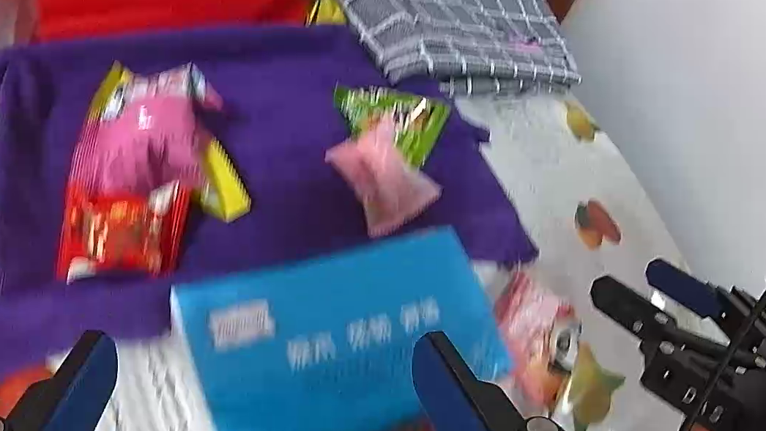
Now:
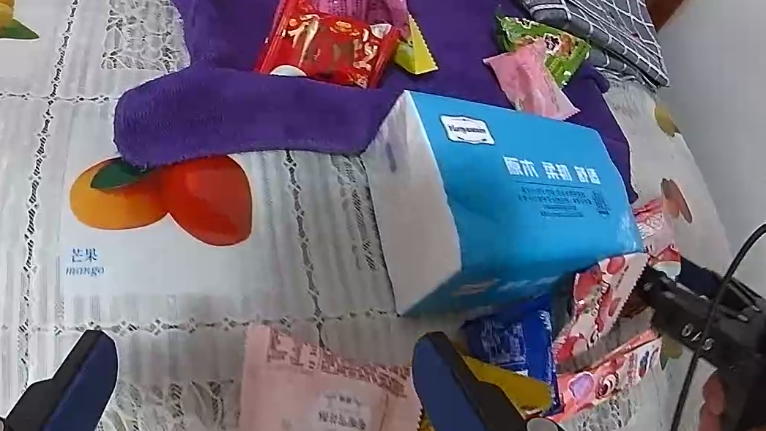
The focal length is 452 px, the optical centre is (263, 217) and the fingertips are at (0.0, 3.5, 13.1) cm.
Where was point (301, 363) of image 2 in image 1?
out of view
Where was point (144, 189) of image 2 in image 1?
out of view
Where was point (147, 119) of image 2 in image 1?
out of view
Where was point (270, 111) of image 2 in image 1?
[63, 326]
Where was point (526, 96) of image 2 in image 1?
[374, 193]
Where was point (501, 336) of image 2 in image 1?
out of view
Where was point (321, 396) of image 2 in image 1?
out of view
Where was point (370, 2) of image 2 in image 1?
[154, 164]
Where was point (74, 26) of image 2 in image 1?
out of view
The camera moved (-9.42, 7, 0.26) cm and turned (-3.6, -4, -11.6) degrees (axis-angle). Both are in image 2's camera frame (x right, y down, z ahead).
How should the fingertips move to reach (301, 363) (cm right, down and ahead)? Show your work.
In image 1: out of view, so can't triangulate
Estimated depth ≈ 16.6 cm
Right of the camera ≈ 1.5 cm
Down from the camera ≈ 5.6 cm
From the fingertips = (right, down, depth) − fingertips = (1.5, 5.6, 16.6) − (0.0, 3.5, 13.1) = (1.5, 2.1, 3.5) cm
Is that point where the fingertips would close? no
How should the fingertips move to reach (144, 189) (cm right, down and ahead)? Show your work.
In image 1: out of view, so can't triangulate
Estimated depth ≈ 19.8 cm
Right of the camera = (x − centre x) × depth ÷ focal length = (144 − 263) × 19.8 ÷ 452 = -5.2 cm
Down from the camera = (y − centre y) × depth ÷ focal length = (189 − 217) × 19.8 ÷ 452 = -1.2 cm
From the fingertips = (right, down, depth) − fingertips = (-5.2, -1.2, 19.8) − (0.0, 3.5, 13.1) = (-5.2, -4.7, 6.7) cm
Is that point where the fingertips would close? no
